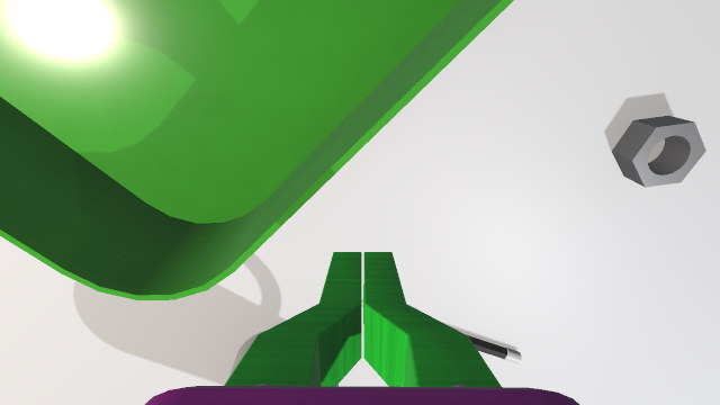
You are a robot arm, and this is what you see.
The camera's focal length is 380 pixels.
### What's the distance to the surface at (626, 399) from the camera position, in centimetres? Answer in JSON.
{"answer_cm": 28.9}

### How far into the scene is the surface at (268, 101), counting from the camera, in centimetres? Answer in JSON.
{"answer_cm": 18.9}

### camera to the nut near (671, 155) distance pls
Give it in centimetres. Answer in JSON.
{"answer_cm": 20.2}

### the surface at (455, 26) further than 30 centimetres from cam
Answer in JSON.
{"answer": false}

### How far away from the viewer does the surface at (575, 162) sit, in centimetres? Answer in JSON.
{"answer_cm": 21.0}

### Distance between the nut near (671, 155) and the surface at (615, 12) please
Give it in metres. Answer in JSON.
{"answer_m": 0.082}

